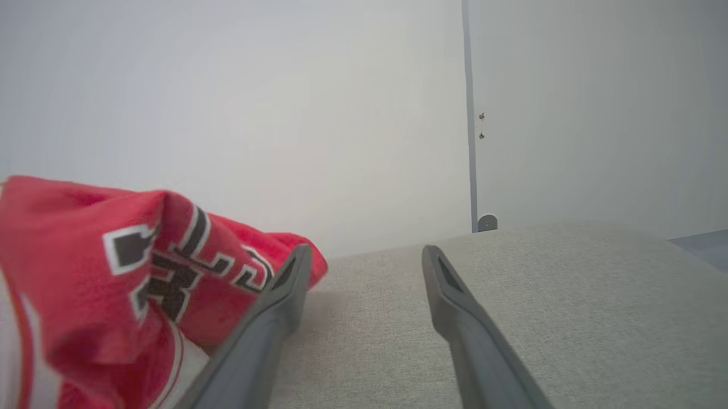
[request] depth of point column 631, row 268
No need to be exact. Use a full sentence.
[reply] The camera is separated from point column 631, row 268 by 269 millimeters.
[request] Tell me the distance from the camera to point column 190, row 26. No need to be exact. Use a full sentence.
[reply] Point column 190, row 26 is at a depth of 447 millimeters.
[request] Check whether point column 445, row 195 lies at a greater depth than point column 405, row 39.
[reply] yes
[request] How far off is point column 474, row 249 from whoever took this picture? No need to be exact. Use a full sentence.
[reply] From where the picture was taken, point column 474, row 249 is about 364 millimeters away.
